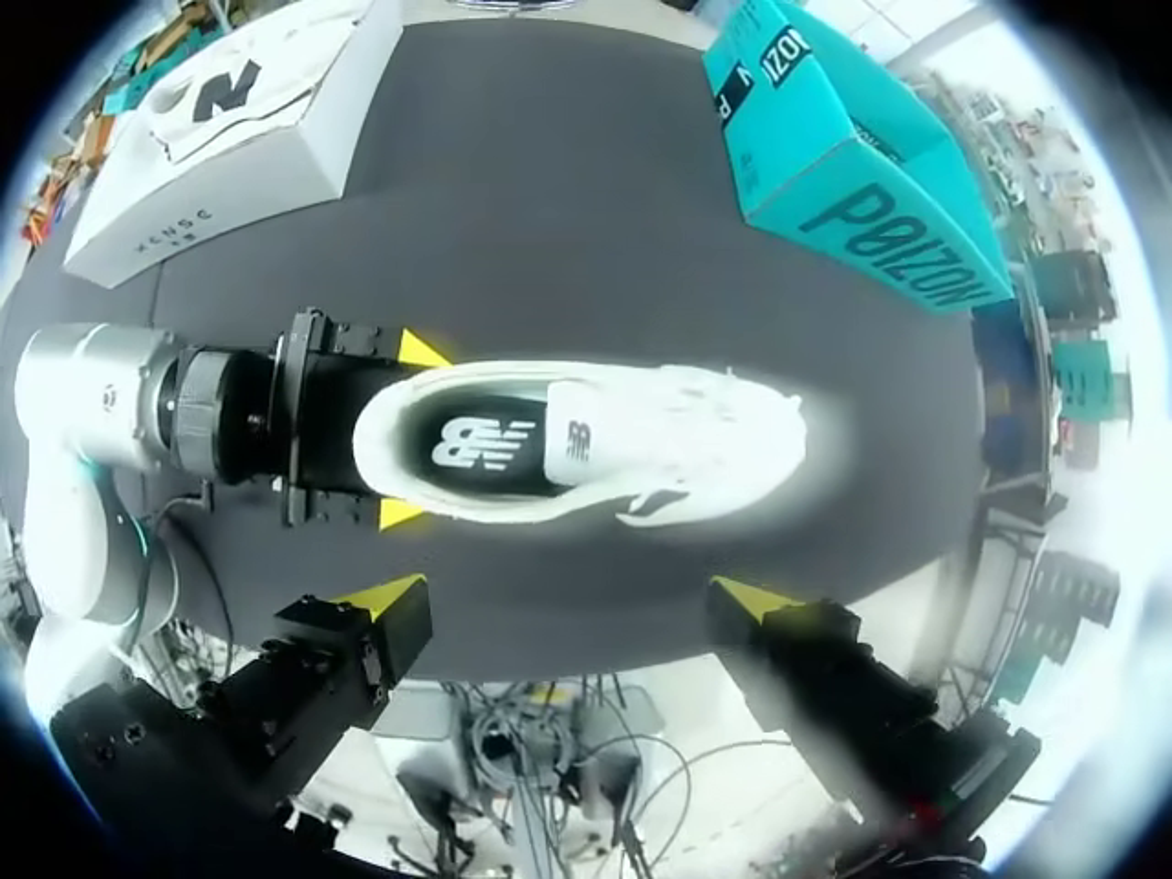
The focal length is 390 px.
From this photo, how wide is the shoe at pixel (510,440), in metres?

0.070 m

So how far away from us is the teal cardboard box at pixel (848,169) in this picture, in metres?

0.175 m

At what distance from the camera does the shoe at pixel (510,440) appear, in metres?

0.228 m

